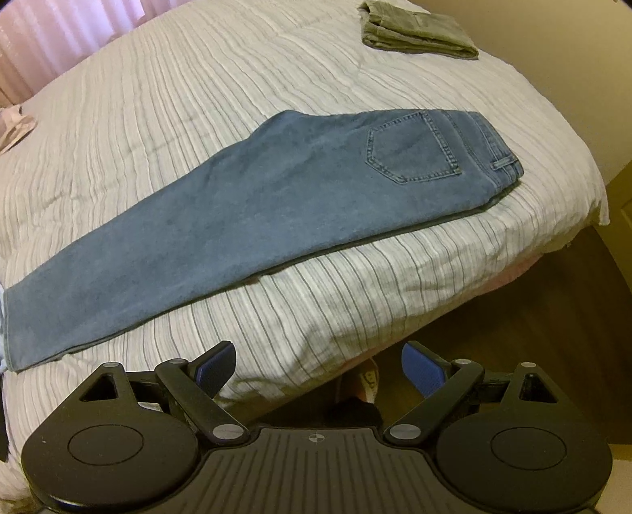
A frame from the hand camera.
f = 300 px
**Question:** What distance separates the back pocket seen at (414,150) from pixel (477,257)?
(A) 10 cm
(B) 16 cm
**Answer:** B

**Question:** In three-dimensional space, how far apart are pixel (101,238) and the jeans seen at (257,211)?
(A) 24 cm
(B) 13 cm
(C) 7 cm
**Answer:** A

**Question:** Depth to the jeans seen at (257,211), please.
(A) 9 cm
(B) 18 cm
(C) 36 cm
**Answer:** C

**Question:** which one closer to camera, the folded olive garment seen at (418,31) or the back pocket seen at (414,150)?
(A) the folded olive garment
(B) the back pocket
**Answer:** B

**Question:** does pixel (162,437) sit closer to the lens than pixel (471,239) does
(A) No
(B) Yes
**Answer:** B

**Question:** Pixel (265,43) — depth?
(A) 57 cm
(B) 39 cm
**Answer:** A

